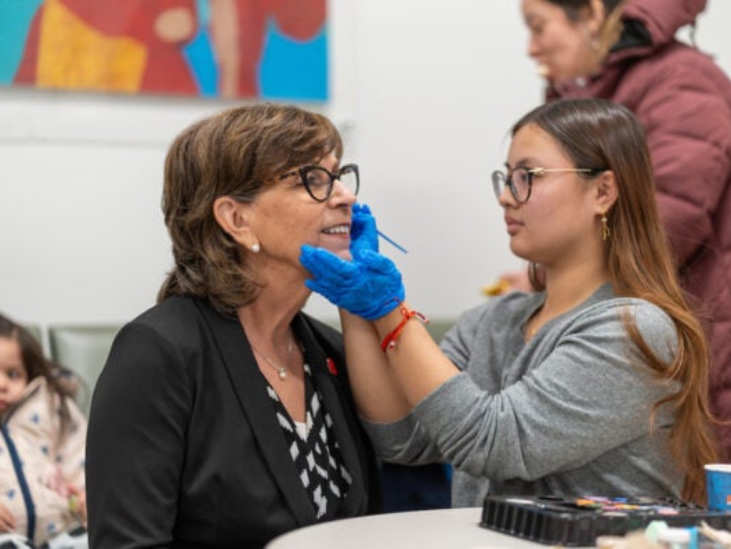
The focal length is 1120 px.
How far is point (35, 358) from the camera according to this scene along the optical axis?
2.74 m

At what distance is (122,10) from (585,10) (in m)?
1.31

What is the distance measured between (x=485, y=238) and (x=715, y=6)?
3.69 feet

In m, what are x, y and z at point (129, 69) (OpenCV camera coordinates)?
(-0.67, -0.58, 3.17)

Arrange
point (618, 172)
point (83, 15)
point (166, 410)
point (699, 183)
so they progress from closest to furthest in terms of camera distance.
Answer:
point (166, 410) → point (618, 172) → point (699, 183) → point (83, 15)

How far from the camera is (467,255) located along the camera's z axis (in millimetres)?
3512

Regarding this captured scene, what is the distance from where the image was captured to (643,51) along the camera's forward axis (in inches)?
99.8

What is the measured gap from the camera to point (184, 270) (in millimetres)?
1855

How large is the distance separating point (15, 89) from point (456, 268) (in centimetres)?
140

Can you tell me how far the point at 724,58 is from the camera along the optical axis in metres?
3.72

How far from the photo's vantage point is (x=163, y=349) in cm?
168

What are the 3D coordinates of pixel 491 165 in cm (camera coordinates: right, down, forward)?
(40, -34, 352)

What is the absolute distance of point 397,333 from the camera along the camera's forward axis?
1868 mm

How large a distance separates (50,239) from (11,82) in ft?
1.45

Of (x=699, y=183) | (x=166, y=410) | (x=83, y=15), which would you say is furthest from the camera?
(x=83, y=15)

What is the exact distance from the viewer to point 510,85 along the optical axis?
358cm

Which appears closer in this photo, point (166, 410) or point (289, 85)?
point (166, 410)

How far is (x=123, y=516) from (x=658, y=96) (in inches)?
60.0

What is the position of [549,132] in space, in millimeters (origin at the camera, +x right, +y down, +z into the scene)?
(330, -255, 2004)

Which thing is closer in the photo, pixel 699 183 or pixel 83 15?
pixel 699 183

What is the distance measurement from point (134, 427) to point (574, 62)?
154cm

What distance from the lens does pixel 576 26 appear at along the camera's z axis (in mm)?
2701

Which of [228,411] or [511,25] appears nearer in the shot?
[228,411]
